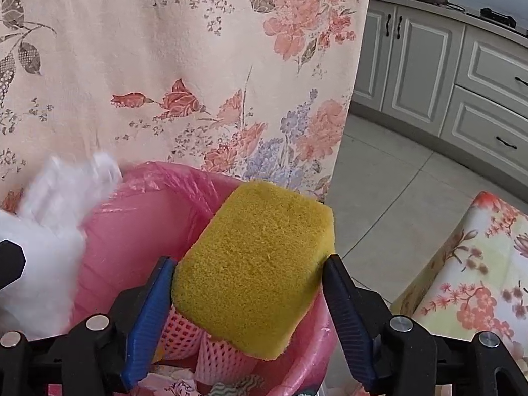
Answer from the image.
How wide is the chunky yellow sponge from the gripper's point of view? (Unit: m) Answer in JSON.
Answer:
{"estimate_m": 0.049}
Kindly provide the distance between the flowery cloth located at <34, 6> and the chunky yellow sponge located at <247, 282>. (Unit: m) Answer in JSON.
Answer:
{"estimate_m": 0.257}
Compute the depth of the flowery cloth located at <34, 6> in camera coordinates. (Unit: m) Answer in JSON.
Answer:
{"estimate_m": 0.175}
